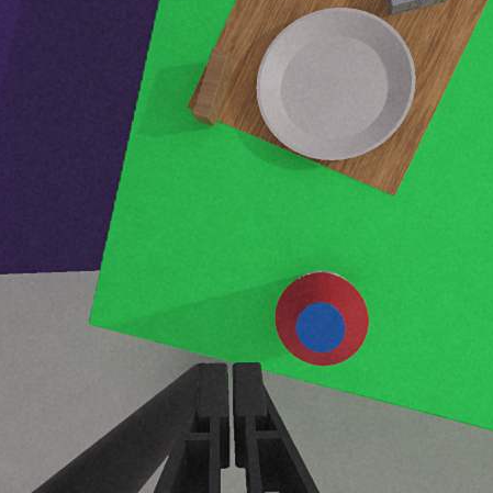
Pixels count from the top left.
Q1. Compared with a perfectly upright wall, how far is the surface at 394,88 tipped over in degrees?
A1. 59

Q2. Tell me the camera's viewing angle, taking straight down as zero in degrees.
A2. 9

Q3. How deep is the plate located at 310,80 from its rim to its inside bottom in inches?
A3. 0.5

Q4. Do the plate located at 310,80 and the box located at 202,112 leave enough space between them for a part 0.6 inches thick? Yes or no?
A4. yes

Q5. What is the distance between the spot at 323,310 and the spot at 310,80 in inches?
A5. 10.2

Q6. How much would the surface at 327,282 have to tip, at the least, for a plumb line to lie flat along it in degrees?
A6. 32

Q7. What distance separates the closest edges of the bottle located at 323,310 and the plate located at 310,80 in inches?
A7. 4.0

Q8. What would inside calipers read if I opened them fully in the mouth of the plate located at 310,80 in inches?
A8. 5.4

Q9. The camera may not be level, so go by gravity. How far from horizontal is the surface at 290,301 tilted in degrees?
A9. 58

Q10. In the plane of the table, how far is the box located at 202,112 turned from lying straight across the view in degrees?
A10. 72

